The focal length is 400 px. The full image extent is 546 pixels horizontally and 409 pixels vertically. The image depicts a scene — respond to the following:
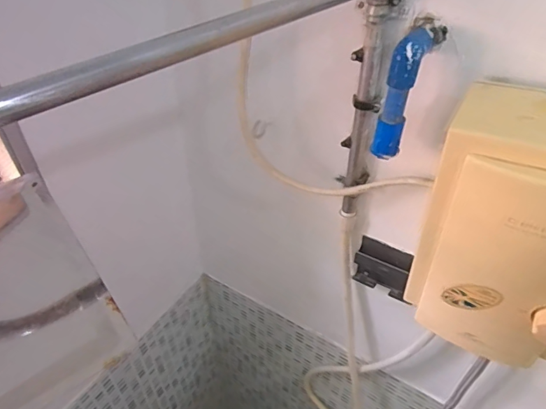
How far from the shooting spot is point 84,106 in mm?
514

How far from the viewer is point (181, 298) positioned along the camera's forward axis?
2.999ft

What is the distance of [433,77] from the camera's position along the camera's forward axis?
45.2 cm

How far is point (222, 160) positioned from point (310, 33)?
1.095ft

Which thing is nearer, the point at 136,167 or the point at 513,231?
the point at 513,231

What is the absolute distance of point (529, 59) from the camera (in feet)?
1.340

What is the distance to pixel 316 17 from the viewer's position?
0.466 m

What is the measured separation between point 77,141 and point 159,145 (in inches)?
6.28

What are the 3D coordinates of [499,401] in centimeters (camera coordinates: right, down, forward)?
(35.2, 31.2, 67.2)

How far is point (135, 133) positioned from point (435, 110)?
43.4cm

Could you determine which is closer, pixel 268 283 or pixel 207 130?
pixel 207 130

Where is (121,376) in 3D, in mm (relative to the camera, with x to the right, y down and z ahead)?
(-326, 368, 815)

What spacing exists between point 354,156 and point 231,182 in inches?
12.96

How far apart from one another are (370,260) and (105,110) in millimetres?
453

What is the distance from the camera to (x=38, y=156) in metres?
0.514

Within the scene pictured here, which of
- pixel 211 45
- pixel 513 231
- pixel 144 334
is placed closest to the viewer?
pixel 211 45

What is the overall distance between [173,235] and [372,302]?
0.412 m

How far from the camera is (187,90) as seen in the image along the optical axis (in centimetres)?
63.7

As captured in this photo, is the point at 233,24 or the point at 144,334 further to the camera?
the point at 144,334

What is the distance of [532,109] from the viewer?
0.369 meters

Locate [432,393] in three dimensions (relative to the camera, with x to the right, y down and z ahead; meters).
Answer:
(0.273, 0.332, 0.730)

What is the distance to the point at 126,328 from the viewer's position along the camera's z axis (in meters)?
0.249

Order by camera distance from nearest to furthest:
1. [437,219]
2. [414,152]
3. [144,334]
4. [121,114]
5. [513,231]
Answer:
[513,231] < [437,219] < [414,152] < [121,114] < [144,334]
